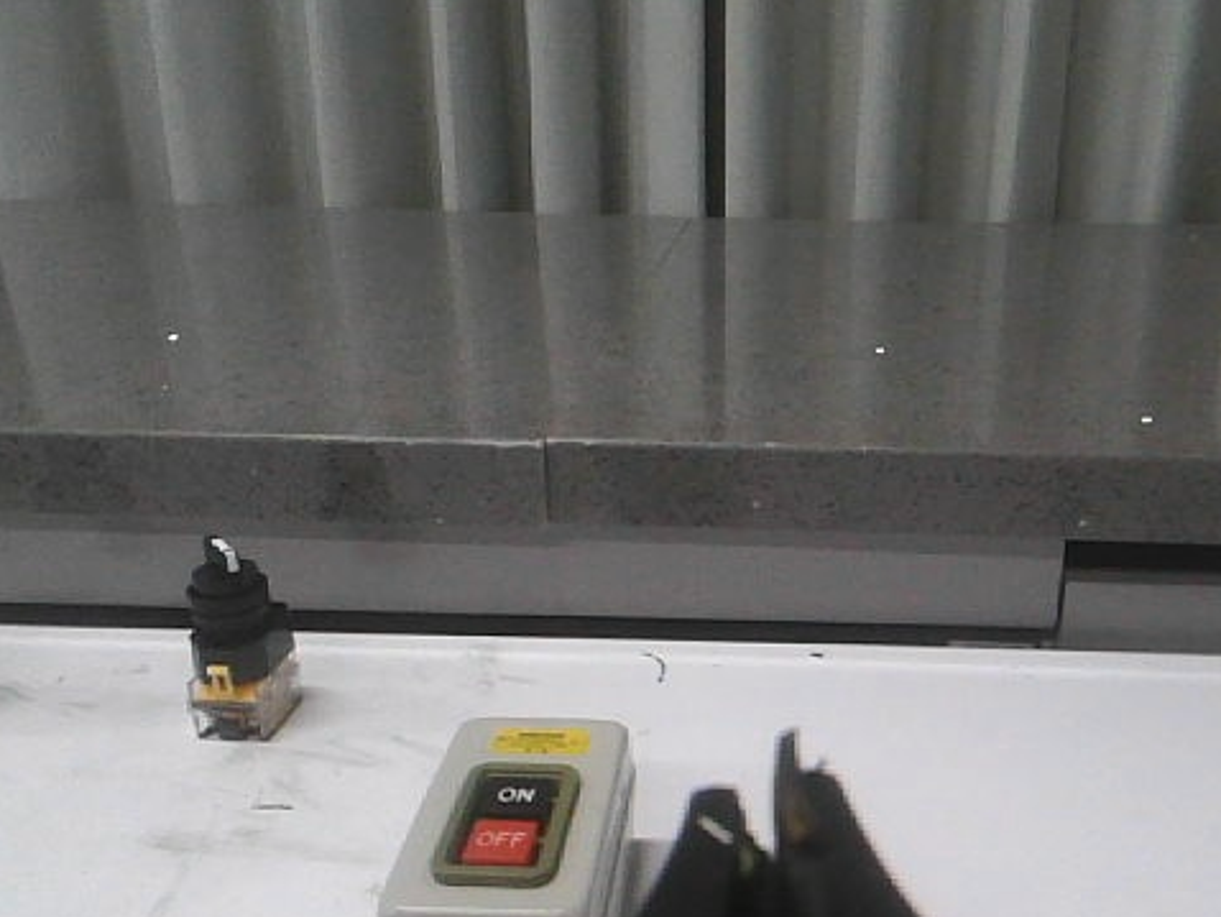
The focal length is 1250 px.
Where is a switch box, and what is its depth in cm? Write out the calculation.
Pixel: (501, 908)
Opposite edges: (389, 881), (620, 900)
Size in the image = sqrt((620 - 389)**2 + (900 - 881)**2) = 232 px
Real size ~ 6.4 cm
Depth = focal length * real size / size in the image = 1250 * 6.4 / 232 = 34.5 cm
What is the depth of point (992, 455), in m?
0.51
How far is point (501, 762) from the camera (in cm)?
38.2
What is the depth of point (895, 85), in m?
1.05
